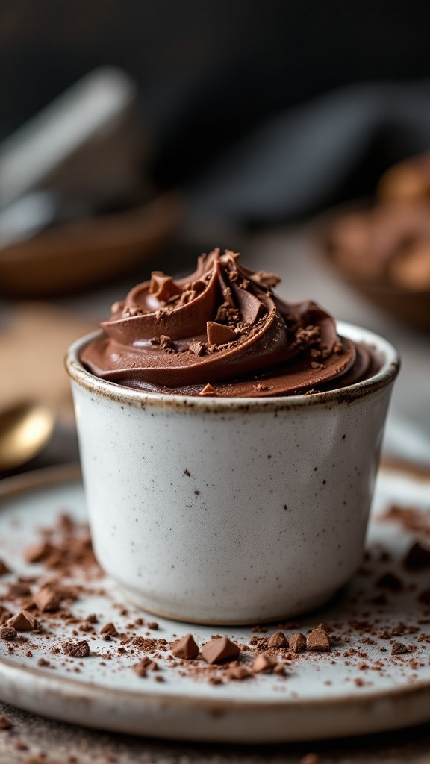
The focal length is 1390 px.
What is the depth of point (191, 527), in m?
0.348
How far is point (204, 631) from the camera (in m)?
0.356
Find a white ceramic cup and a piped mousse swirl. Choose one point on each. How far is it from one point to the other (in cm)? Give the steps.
White ceramic cup: at (231, 492), depth ≈ 34.3 cm
Piped mousse swirl: at (221, 339), depth ≈ 35.3 cm
Difference across the image ≈ 3.8 cm
Depth difference = 35.3 - 34.3 = 1.0 cm
Straight-line distance = √(difference across the image² + depth difference²) = √(3.8² + 1.0²) = 3.9 cm
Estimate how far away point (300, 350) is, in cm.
36.0
